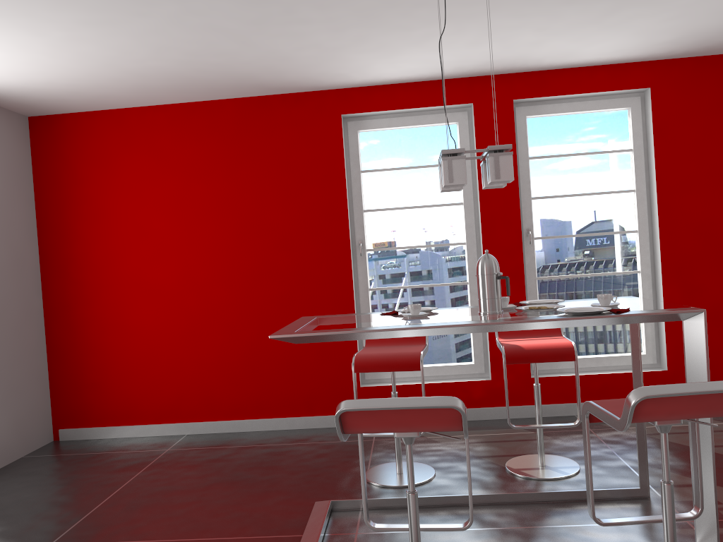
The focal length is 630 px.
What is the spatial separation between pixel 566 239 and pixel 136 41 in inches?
130

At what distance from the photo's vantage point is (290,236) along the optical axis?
4.85m

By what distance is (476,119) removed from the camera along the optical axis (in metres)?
4.73

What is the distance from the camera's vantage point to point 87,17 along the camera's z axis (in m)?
3.17

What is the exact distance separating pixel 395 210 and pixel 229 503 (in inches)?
98.3

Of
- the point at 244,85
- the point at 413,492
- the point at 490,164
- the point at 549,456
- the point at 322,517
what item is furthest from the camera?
the point at 244,85

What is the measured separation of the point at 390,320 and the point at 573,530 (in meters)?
1.25

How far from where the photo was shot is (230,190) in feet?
16.0

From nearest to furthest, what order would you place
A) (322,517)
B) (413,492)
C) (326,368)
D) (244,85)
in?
(413,492) → (322,517) → (244,85) → (326,368)

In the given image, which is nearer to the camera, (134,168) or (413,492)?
(413,492)

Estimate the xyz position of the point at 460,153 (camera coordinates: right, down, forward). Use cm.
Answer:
(43, -51, 271)

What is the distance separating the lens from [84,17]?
3.16m

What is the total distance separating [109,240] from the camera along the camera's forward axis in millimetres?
4957

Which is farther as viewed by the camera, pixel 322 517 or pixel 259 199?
pixel 259 199

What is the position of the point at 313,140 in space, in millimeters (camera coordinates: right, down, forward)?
(-372, -1003, 4821)

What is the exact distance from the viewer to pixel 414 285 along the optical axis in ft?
16.1

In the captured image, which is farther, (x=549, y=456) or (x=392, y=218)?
(x=392, y=218)

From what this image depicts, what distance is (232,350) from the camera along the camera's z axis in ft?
16.1

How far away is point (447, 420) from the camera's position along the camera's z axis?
1.90 m

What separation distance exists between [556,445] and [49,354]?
12.8ft

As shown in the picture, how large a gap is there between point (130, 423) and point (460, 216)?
3.09 meters

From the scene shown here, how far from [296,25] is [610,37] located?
6.71ft

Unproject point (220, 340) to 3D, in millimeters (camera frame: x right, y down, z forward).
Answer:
(-1105, 545, 4910)
